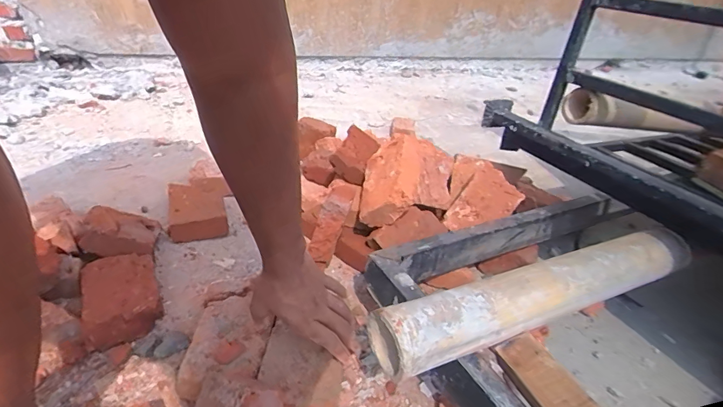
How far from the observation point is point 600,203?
0.910 m

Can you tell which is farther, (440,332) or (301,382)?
(301,382)

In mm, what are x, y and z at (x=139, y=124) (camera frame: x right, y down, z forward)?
(-674, -240, 1269)

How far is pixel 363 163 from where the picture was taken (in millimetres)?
830

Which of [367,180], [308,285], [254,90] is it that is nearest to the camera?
[254,90]

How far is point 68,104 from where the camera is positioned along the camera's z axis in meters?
1.288

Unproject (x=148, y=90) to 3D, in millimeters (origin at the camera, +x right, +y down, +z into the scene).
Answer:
(-737, -390, 1443)

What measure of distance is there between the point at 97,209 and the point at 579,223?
94.9 centimetres

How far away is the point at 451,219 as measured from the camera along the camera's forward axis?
2.709 ft

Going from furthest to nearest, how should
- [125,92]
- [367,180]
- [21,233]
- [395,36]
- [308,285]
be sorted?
[395,36] → [125,92] → [367,180] → [308,285] → [21,233]

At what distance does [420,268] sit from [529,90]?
1665mm

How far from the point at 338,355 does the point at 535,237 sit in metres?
0.492

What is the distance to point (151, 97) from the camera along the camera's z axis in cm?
141.6

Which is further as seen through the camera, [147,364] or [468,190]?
[468,190]

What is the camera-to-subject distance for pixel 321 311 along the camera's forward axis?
523mm

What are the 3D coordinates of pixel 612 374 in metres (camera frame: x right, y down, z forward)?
(0.397, 0.272, 0.663)

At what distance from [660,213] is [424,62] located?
1.533 metres

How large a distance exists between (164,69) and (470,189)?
1.314 meters

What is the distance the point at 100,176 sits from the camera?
1013 mm

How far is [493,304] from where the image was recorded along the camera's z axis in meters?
0.479

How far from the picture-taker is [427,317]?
1.471ft

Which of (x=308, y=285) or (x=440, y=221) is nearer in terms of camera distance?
(x=308, y=285)

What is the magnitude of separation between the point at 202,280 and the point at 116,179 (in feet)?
1.502
